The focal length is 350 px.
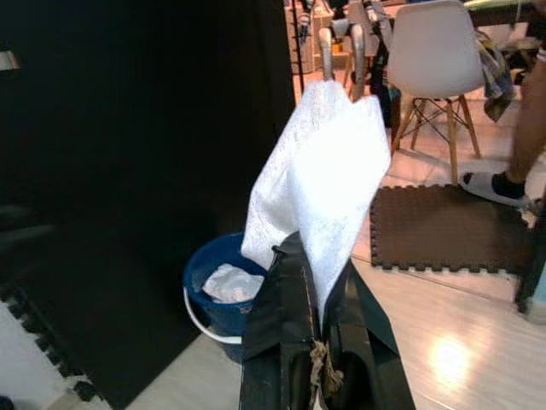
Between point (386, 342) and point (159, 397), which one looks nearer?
point (386, 342)

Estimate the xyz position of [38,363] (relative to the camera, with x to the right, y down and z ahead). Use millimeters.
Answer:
(-577, 401, 849)

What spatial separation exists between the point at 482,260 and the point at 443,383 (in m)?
0.472

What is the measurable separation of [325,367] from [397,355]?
1.5 centimetres

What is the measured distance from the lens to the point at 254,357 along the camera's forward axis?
0.220ft

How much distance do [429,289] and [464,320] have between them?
0.138 m

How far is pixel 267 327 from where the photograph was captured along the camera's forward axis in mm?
67

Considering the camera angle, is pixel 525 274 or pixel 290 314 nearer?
pixel 290 314

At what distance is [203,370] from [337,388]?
3.375 ft

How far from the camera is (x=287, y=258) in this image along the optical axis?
0.248 ft

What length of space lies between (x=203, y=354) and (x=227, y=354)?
9.1 centimetres

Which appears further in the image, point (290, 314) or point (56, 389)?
point (56, 389)

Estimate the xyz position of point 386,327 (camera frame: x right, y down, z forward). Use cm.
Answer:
(2.3, 2.6, 7.2)

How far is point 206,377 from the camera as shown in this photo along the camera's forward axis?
3.117 feet

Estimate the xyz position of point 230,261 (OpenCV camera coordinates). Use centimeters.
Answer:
(-12.9, 18.6, 105.3)

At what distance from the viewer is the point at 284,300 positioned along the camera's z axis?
69mm

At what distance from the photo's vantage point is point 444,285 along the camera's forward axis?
3.519 feet

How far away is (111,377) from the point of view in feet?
2.788

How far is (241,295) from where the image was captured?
990mm

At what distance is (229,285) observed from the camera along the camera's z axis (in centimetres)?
101.3

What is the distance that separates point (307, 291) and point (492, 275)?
1.226 meters
